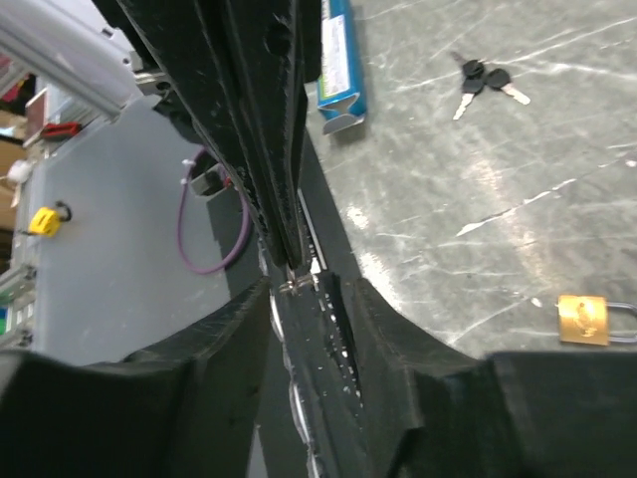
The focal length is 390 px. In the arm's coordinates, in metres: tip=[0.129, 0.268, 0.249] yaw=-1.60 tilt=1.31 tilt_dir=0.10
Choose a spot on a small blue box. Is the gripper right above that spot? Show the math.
Small blue box: at (341, 89)
Where the gripper would land: (443, 351)
Error right in the picture ≈ -0.074 m
Error up in the picture ≈ 0.291 m
Picture right, in the arm's axes = (cos(yaw), sin(yaw)) = (cos(-1.60), sin(-1.60)) = (-0.029, -1.000)
Picture up, in the arm's axes = (-sin(yaw), cos(yaw)) = (1.000, -0.029)
Move = error right * picture right + error up * picture up = -0.074 * (-0.029, -1.000) + 0.291 * (1.000, -0.029) = (0.293, 0.066) m
Goal = tip + move = (0.129, 0.268) + (0.293, 0.066) = (0.422, 0.334) m
Length of the move = sqrt(0.293^2 + 0.066^2) = 0.300 m
Lined up (within 0.02 m)? 0.300 >= 0.02, so no
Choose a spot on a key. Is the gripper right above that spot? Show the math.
Key: at (499, 80)
Where the gripper would land: (443, 351)
Error right in the picture ≈ 0.088 m
Error up in the picture ≈ 0.266 m
Picture right, in the arm's axes = (cos(yaw), sin(yaw)) = (cos(-1.60), sin(-1.60)) = (-0.029, -1.000)
Picture up, in the arm's axes = (-sin(yaw), cos(yaw)) = (1.000, -0.029)
Move = error right * picture right + error up * picture up = 0.088 * (-0.029, -1.000) + 0.266 * (1.000, -0.029) = (0.263, -0.096) m
Goal = tip + move = (0.129, 0.268) + (0.263, -0.096) = (0.392, 0.172) m
Length of the move = sqrt(0.263^2 + (-0.096)^2) = 0.280 m
Lined up (within 0.02 m)? 0.280 >= 0.02, so no
